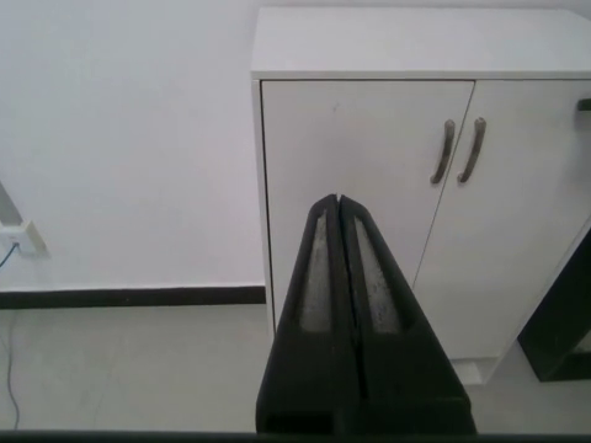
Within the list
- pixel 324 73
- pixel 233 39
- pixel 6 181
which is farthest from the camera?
pixel 6 181

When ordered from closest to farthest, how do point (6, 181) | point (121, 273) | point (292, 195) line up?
1. point (292, 195)
2. point (6, 181)
3. point (121, 273)

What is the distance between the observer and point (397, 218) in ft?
1.931

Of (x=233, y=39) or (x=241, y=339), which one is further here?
(x=241, y=339)

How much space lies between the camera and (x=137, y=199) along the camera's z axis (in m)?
0.901

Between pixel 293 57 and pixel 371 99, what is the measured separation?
0.327 ft

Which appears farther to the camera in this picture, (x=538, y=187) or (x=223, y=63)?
(x=223, y=63)

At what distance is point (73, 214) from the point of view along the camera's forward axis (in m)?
0.921

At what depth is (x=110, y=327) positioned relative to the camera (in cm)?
108.7

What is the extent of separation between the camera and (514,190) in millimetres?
564

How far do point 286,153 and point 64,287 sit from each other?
0.876 metres

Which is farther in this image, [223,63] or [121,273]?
[121,273]

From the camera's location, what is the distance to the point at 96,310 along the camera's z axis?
1.123 meters

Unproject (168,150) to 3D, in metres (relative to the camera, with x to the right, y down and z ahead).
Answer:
(-0.255, -0.142, 0.822)

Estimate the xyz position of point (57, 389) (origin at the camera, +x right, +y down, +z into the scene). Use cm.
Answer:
(-57.2, 40.5, 97.7)

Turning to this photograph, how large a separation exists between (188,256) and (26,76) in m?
0.502

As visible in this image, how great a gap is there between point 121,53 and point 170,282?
1.949 ft

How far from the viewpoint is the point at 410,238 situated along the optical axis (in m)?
0.619

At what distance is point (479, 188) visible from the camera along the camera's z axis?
1.835ft

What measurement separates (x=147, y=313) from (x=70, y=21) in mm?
735

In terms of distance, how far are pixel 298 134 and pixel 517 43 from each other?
1.034 ft

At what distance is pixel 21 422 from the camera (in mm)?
900

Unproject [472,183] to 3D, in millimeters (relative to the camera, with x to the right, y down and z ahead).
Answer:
(245, -52, 554)
